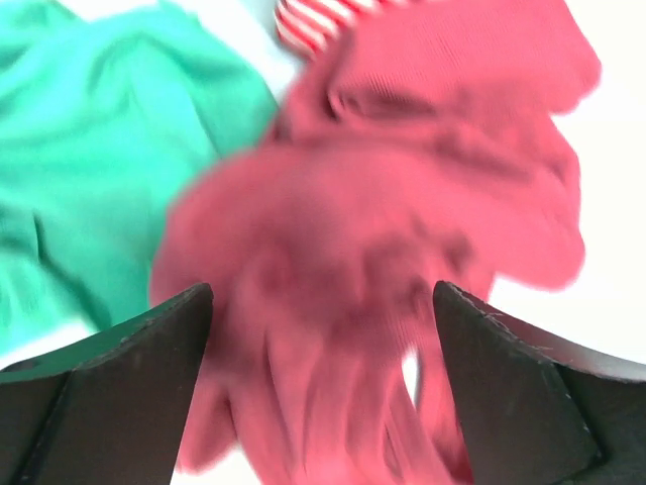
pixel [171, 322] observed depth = 4.3 in.
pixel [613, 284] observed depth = 9.4 in.
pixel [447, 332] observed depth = 5.3 in.
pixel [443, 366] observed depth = 8.0 in.
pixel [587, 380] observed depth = 2.5 in.
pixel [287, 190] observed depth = 6.4 in.
